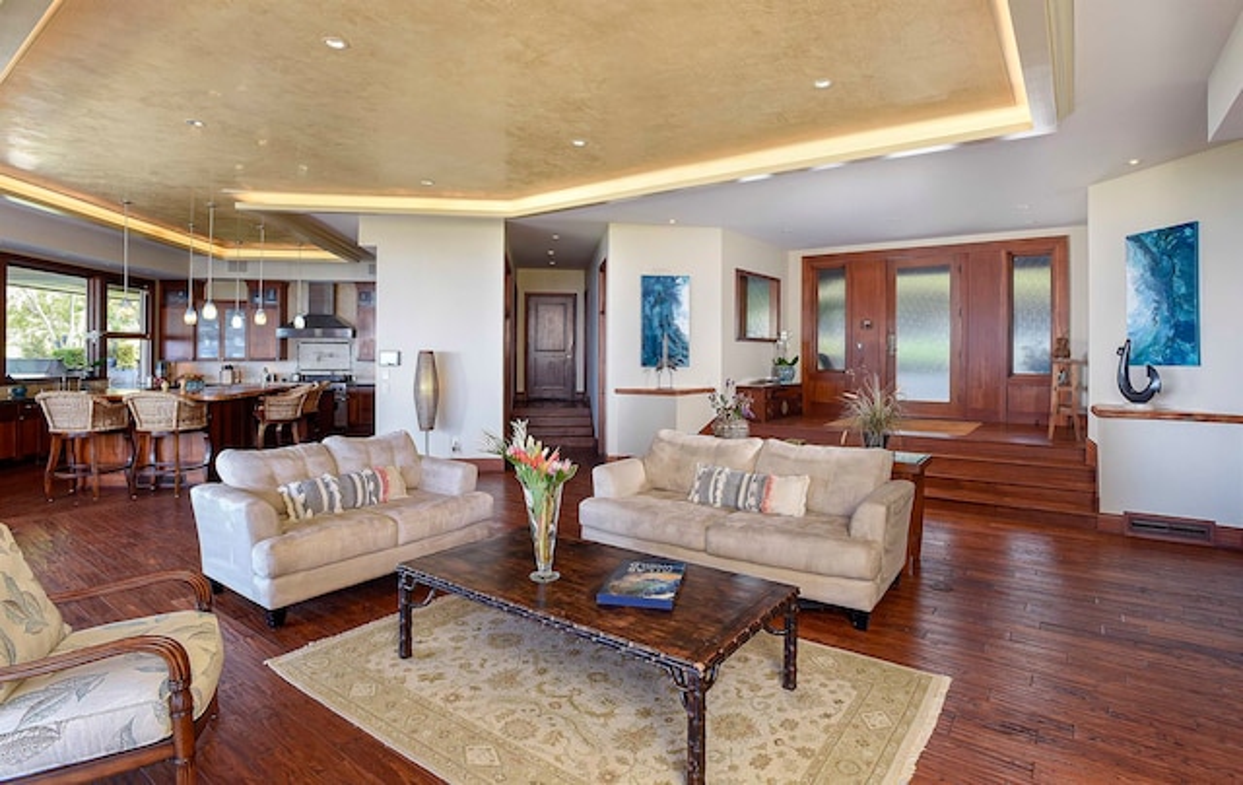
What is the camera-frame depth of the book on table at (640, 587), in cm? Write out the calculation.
Edge pixels: (605, 581), (680, 586)
True span across the line of sight ≈ 30.6 cm
Apparent span = √((680 - 605)² + (586 - 581)²) = 75 px
Focal length ≈ 640 px
Depth = focal length × true span / apparent span = 640 × 30.6 / 75 = 261.1 cm
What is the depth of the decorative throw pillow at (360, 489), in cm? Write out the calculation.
Edge pixels: (340, 491), (382, 485)
True span across the line of sight ≈ 26.6 cm
Apparent span = √((382 - 340)² + (491 - 485)²) = 42 px
Depth = focal length × true span / apparent span = 640 × 26.6 / 42 = 405.3 cm
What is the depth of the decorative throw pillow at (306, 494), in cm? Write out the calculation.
Edge pixels: (283, 503), (339, 490)
True span across the line of sight ≈ 33.8 cm
Apparent span = √((339 - 283)² + (503 - 490)²) = 57 px
Depth = focal length × true span / apparent span = 640 × 33.8 / 57 = 379.5 cm
